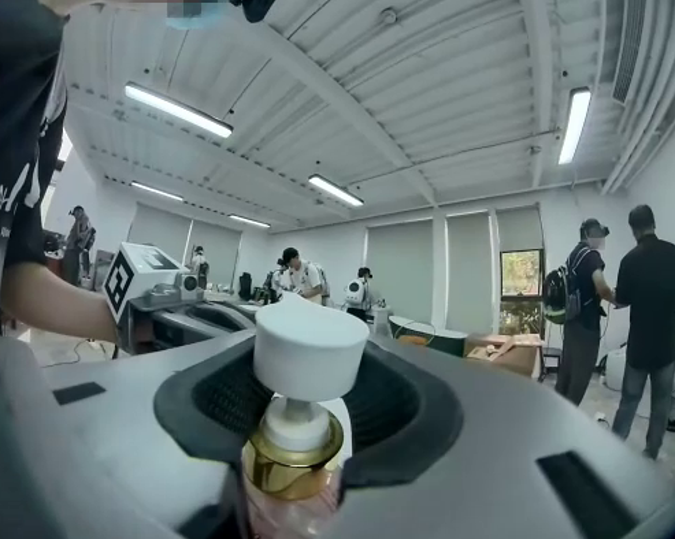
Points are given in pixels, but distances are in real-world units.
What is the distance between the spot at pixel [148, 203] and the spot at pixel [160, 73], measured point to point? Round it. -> About 381 cm.
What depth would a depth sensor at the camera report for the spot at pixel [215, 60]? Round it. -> About 110 cm.
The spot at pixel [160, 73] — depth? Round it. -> About 106 cm.
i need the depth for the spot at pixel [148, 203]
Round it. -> About 362 cm.
